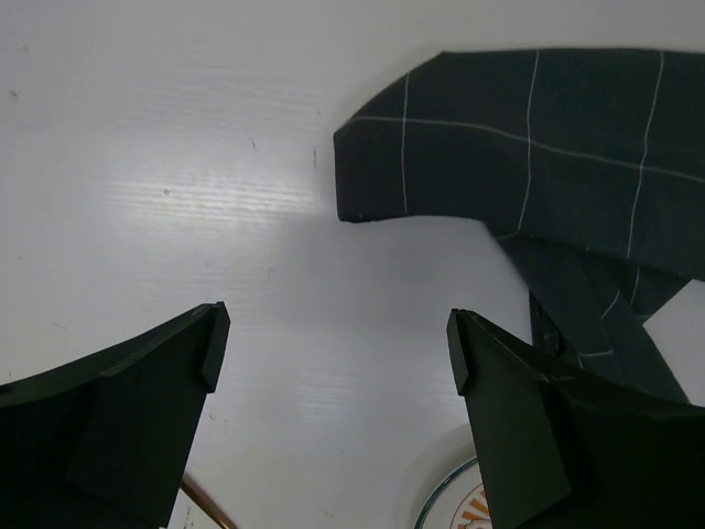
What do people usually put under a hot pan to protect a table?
A trivet or heatproof mat
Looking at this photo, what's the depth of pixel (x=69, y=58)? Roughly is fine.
Roughly 0.30 m from the viewpoint.
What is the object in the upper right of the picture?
A dark cloth with pale lines
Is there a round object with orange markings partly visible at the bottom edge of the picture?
Yes, partly visible
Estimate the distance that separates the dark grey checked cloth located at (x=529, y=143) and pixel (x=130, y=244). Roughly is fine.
Best guess: 0.29 m.
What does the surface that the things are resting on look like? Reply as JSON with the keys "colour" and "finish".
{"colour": "white", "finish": "slightly shiny"}
